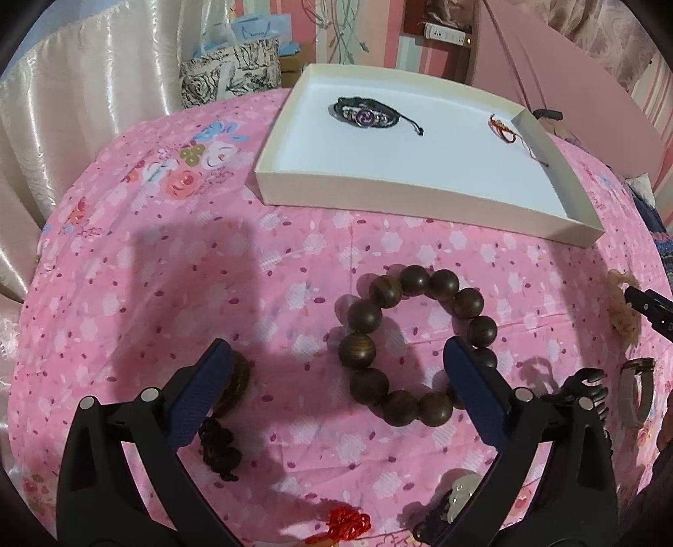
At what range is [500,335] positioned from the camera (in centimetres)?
14.1

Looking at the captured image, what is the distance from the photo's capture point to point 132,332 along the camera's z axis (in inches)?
4.87

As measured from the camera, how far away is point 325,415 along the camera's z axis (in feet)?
0.392

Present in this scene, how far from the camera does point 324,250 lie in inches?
6.65

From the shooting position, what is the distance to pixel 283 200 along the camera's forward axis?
17.9 cm

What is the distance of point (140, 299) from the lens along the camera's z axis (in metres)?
0.142

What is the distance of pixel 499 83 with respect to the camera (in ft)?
1.957

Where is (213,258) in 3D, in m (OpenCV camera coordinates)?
(-0.081, -0.007, 0.158)

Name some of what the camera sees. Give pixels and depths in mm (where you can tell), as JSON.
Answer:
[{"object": "brown pendant", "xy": [224, 425], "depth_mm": 113}, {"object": "bedspread", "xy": [176, 269], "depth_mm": 149}, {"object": "bead bracelet", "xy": [410, 349]}, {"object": "black bracelet", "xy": [366, 114]}, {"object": "red cord", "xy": [502, 128]}, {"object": "tray", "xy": [420, 194], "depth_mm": 162}]

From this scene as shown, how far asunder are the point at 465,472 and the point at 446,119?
34.5 centimetres

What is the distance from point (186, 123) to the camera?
0.249 metres

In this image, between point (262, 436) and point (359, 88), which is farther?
point (359, 88)

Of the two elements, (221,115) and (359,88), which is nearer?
(221,115)

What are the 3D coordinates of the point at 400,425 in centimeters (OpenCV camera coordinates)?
(3.2, 7.8, 10.9)

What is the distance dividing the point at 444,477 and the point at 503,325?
10.3 cm

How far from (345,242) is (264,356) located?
0.289ft

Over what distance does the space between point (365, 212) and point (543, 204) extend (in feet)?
0.656

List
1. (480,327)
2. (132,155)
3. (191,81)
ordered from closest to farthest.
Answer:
(480,327), (132,155), (191,81)
